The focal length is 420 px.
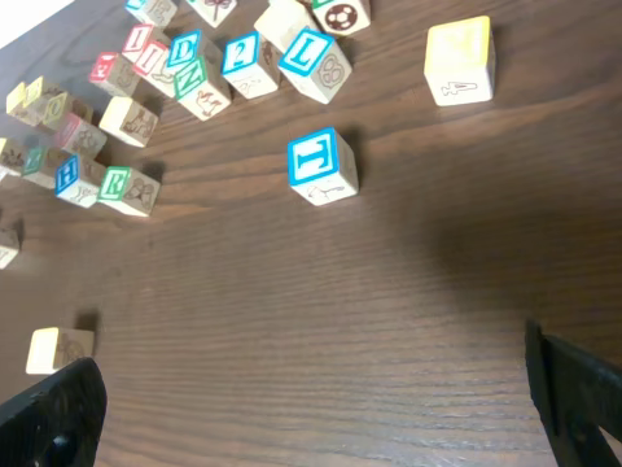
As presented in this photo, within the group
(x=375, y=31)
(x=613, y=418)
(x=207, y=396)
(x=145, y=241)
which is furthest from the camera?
(x=145, y=241)

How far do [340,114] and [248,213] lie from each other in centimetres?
8.9

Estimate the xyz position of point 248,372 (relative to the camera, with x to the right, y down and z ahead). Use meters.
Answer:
(-0.037, 0.082, 0.246)

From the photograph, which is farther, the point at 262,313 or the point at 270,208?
the point at 270,208

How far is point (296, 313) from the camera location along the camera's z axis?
24.4 centimetres

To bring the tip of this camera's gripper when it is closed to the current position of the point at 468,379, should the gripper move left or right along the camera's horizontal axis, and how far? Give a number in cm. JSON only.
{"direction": "right", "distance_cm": 7.3}

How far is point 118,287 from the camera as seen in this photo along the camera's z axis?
12.69 inches

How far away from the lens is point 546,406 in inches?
3.53

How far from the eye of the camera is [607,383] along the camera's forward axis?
0.235 ft

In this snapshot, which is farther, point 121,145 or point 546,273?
point 121,145

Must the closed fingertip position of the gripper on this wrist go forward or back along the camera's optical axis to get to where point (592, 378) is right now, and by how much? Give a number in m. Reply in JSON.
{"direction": "back", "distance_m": 0.020}

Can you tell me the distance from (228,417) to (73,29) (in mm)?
511

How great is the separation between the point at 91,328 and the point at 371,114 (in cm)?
26.3

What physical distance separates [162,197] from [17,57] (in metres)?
0.430

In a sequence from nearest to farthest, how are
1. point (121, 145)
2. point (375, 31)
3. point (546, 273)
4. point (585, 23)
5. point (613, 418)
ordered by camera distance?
point (613, 418)
point (546, 273)
point (585, 23)
point (375, 31)
point (121, 145)

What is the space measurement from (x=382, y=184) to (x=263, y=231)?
0.270 feet

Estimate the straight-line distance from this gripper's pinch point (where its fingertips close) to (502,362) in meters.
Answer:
0.129

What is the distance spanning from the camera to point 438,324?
0.205 metres

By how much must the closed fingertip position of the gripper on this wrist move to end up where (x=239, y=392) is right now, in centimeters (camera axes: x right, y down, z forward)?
(-4.0, 5.8, 15.0)

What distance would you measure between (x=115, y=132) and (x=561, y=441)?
0.361 metres

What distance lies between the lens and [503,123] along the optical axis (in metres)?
0.220

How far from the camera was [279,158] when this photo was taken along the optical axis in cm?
28.6

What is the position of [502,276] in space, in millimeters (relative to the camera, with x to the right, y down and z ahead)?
(90, 20, 198)

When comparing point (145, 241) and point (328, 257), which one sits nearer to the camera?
point (328, 257)

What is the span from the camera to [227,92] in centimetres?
32.2

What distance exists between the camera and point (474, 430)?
0.185 m

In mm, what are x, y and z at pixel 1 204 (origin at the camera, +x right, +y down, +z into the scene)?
(-342, -32, 455)
